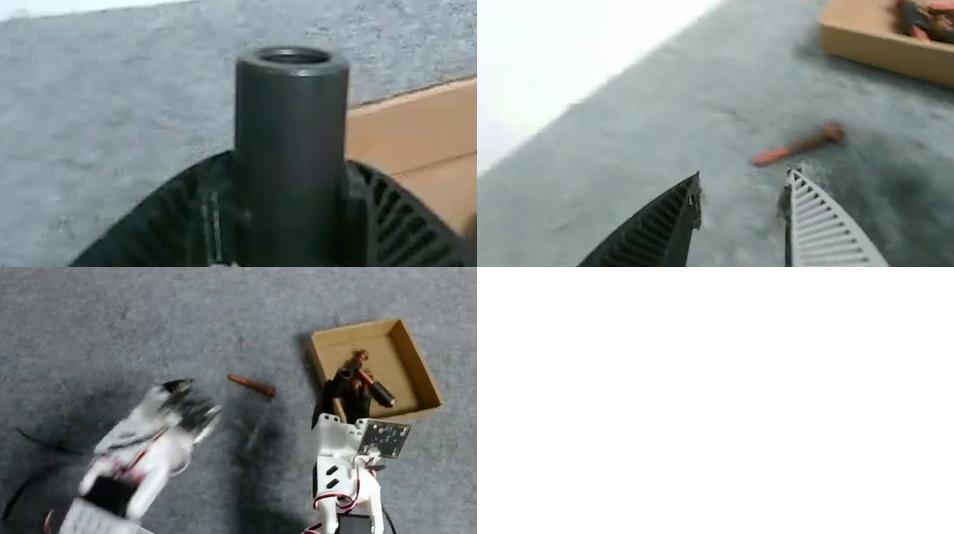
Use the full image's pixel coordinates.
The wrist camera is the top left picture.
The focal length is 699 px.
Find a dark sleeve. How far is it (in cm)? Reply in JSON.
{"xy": [290, 157], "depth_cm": 11.2}
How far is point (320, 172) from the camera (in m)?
0.11
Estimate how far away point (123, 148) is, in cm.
34.1
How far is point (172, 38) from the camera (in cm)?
42.9
